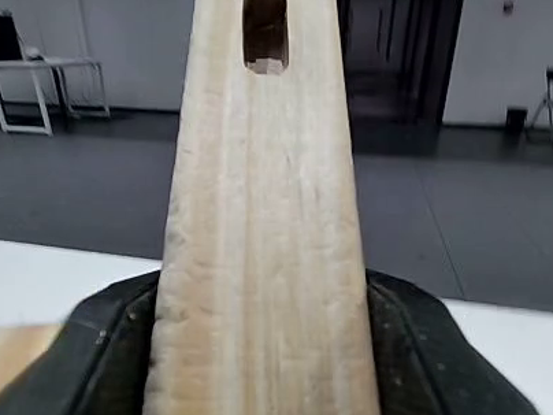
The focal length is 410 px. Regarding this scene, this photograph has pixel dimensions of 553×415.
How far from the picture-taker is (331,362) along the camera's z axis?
2.74 inches

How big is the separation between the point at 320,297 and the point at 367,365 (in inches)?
0.56

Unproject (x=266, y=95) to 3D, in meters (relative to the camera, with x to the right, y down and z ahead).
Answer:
(-0.002, -0.025, 0.096)

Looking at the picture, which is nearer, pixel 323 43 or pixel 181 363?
pixel 181 363

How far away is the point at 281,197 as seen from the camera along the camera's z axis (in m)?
0.085

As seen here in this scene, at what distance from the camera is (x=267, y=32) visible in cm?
10.9

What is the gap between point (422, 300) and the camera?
7.1cm

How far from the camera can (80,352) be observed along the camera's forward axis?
5.7 cm

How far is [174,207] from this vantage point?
0.274 ft

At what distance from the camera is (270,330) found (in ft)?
0.235

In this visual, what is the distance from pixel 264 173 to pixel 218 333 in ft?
0.114

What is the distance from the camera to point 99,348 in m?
0.058

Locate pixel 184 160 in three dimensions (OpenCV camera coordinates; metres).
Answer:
(-0.020, -0.010, 0.089)

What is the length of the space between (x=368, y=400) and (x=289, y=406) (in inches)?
0.53

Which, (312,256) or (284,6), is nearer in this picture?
(312,256)

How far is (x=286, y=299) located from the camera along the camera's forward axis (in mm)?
75

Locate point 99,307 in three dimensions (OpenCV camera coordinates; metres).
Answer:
(-0.030, 0.017, 0.067)

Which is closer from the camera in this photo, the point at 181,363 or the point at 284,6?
the point at 181,363

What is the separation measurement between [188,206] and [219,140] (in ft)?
0.056

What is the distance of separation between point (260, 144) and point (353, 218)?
0.025 metres
